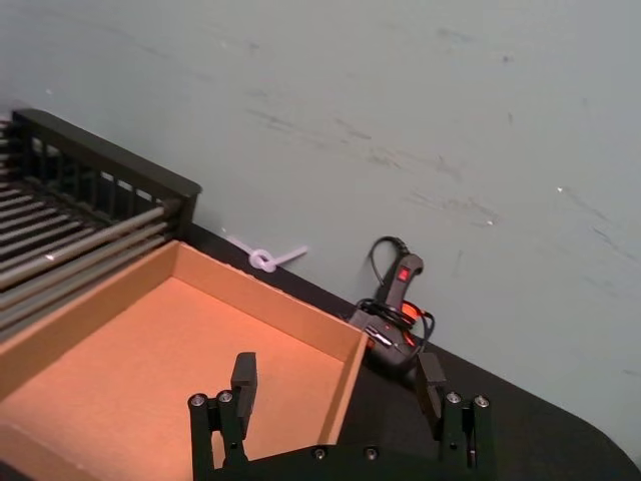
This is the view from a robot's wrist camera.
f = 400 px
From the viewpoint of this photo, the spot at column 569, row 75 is 31.0 cm away.
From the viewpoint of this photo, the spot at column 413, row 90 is 35.2 cm away.
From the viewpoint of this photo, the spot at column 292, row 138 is 40.5 cm away.
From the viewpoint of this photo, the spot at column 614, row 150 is 31.7 cm away.
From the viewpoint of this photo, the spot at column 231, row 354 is 32.9 cm away.
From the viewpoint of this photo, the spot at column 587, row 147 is 32.3 cm away.
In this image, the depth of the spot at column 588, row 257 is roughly 35.0 cm.
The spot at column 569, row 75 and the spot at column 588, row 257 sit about 15.7 cm from each other.
